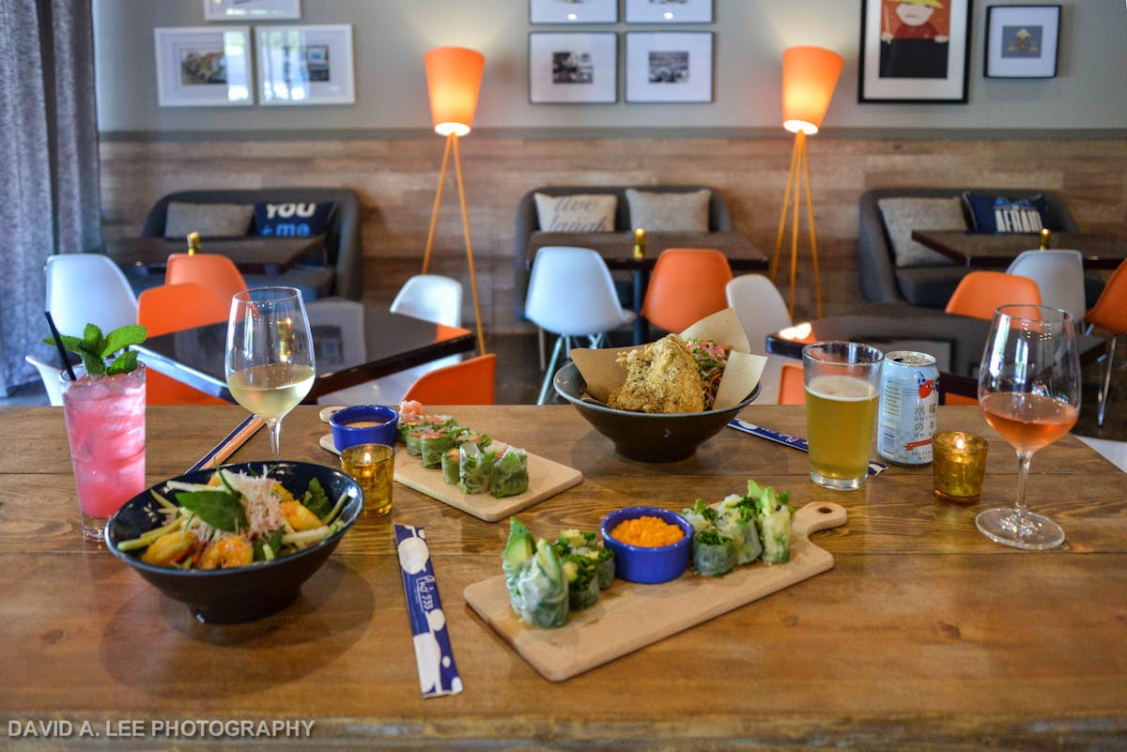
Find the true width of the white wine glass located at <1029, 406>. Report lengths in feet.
My estimate is 0.3 ft.
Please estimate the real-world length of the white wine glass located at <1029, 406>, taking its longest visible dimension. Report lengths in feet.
Approximately 0.8 ft.
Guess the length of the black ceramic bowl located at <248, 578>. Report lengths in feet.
Maybe 0.7 ft.
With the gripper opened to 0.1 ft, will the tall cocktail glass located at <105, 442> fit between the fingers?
nope
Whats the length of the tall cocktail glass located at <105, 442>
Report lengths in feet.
It measures roughly 0.5 ft.
